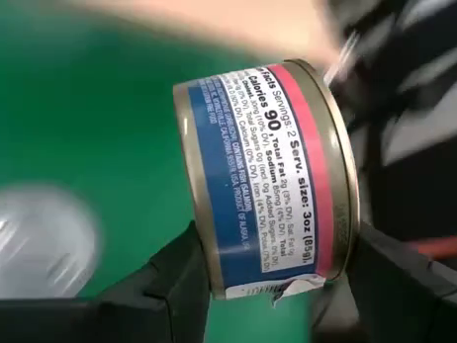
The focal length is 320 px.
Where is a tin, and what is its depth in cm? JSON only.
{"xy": [269, 178], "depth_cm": 8.2}
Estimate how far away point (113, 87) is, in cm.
34.3
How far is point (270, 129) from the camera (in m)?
0.084
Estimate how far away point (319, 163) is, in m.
0.084
